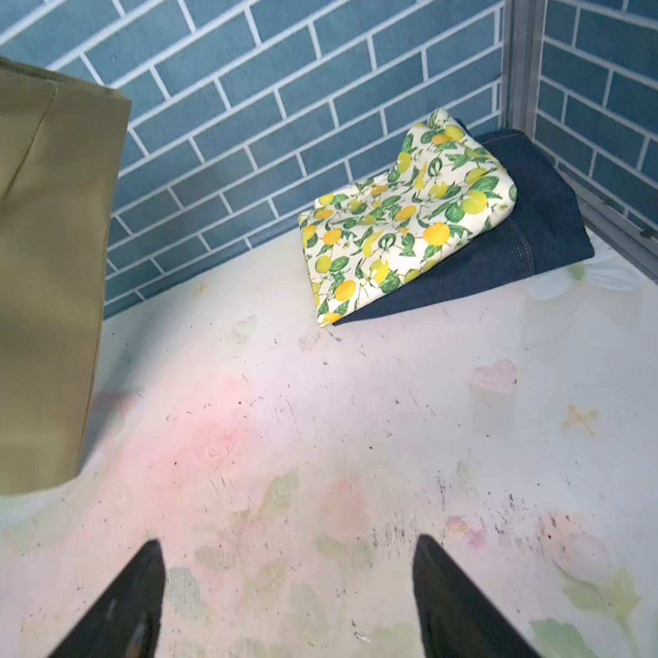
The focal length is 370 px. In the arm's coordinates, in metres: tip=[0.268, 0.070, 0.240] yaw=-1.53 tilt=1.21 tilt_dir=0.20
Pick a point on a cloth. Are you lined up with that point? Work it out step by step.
Cloth: at (381, 229)
Going straight down, the gripper lands at: (411, 632)
Offset right in the image ≈ 0.052 m (as if seen from straight overhead; perspective puts the point's pixel left of the landing spot)
Offset up in the image ≈ 0.323 m
Image right, in the arm's axes = (cos(yaw), sin(yaw)) = (cos(-1.53), sin(-1.53)) = (0.041, -0.999)
Image up, in the arm's axes = (-sin(yaw), cos(yaw)) = (0.999, 0.041)
Move = offset right × image right + offset up × image up = 0.052 × (0.041, -0.999) + 0.323 × (0.999, 0.041) = (0.325, -0.039) m
Target = tip + move = (0.268, 0.070) + (0.325, -0.039) = (0.593, 0.031) m
Distance to move = √(0.325² + (-0.039)²) = 0.327 m
Lined up (within 0.02 m)? 0.327 ≥ 0.02, so no
